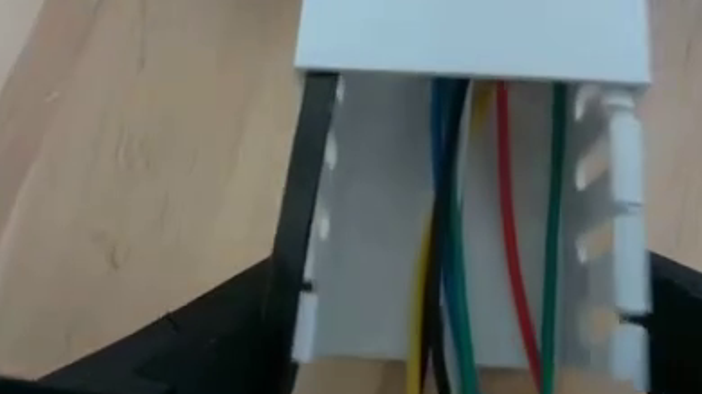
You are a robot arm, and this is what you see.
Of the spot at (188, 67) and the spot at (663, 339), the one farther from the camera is the spot at (188, 67).
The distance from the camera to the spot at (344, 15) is 10 centimeters.
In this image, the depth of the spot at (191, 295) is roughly 15 centimeters.
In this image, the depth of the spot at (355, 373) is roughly 14 centimeters.
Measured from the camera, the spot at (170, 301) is 15 centimeters away.
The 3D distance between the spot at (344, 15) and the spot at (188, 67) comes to 7 centimeters.
